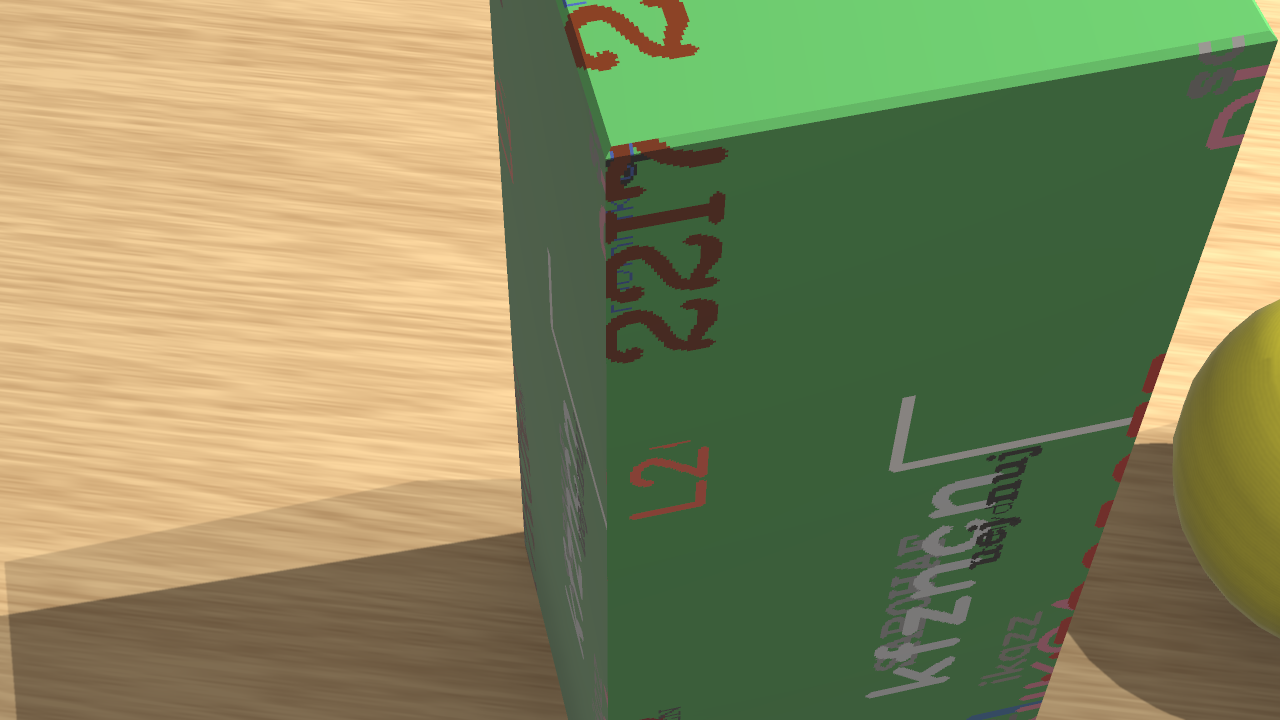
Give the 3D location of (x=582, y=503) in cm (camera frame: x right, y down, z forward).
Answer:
(-0.8, 1.9, 28.6)

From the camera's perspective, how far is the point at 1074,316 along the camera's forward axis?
25.1 cm

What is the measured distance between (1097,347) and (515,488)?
16.7 centimetres

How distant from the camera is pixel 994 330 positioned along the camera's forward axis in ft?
0.817

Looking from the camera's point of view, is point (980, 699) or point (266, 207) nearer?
point (980, 699)

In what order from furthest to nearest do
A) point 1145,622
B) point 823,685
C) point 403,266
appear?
1. point 403,266
2. point 1145,622
3. point 823,685

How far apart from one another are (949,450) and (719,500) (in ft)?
0.099

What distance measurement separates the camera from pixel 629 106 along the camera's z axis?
0.211m

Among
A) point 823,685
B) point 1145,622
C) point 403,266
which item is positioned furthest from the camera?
point 403,266

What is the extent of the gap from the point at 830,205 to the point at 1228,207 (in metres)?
0.247

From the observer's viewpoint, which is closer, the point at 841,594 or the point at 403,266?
the point at 841,594

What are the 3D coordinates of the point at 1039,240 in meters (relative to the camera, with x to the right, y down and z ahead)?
(0.045, -0.013, 0.237)

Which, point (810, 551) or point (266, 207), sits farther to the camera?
point (266, 207)

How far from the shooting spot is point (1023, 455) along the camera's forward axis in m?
0.274

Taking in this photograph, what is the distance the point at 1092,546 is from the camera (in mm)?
299

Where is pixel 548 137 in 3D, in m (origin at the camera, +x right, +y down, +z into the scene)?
(-0.011, -0.026, 0.248)

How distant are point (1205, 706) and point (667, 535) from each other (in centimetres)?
15.1

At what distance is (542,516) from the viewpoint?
0.348 metres

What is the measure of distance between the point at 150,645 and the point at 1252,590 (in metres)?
0.194

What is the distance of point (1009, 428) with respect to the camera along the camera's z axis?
0.268 metres

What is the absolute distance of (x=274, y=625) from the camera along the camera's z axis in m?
0.385

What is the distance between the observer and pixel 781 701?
31.5 cm

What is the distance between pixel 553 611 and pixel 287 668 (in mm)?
53
